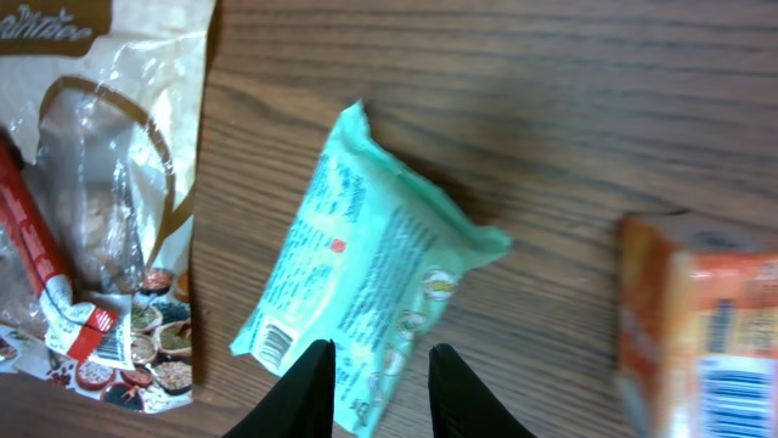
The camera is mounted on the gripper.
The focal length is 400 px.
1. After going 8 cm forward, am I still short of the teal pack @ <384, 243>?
no
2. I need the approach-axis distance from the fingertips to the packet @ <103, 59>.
10.9 cm
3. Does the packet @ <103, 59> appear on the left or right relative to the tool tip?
left
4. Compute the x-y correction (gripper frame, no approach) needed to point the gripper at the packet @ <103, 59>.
12.2 cm to the left, then 6.3 cm up
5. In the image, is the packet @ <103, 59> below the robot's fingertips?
no
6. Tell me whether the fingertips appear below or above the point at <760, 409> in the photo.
above
